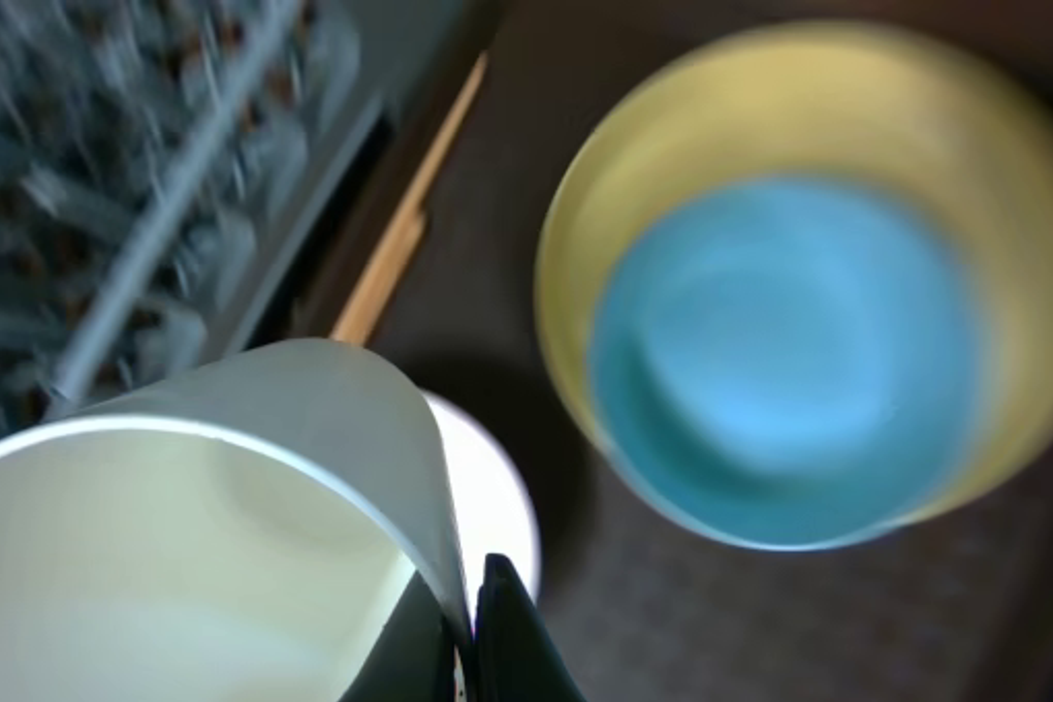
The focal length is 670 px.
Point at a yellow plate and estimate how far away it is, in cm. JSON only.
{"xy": [845, 100], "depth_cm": 24.9}
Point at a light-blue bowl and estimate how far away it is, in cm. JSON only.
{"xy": [785, 352], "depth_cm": 25.4}
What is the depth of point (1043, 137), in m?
0.24
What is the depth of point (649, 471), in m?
0.23
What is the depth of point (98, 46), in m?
0.33
